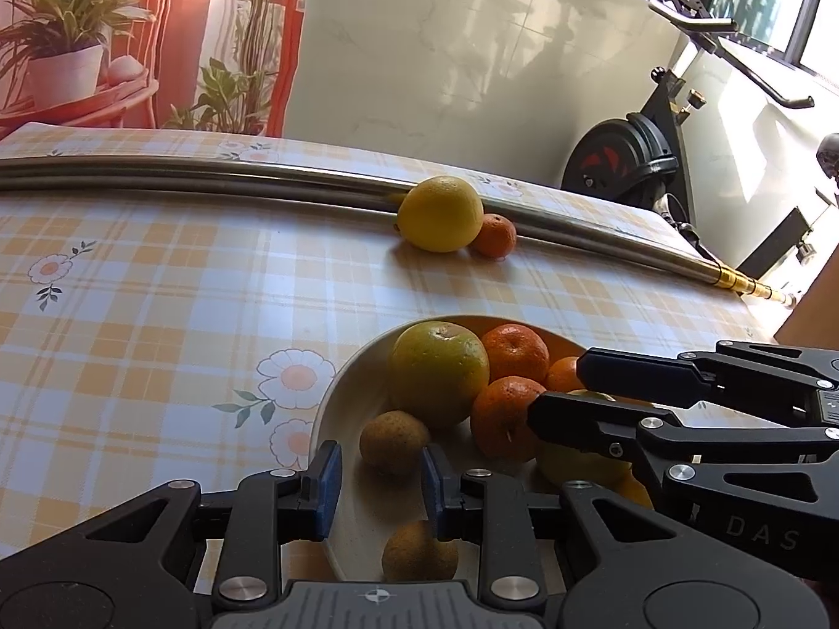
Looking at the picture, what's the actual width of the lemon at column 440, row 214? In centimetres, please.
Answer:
Approximately 5.8 cm.
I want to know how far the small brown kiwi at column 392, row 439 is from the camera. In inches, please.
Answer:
Approximately 6.6 in.
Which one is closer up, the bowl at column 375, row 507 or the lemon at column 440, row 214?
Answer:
The bowl.
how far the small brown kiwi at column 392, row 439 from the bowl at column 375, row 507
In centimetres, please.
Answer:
Approximately 2.6 cm.
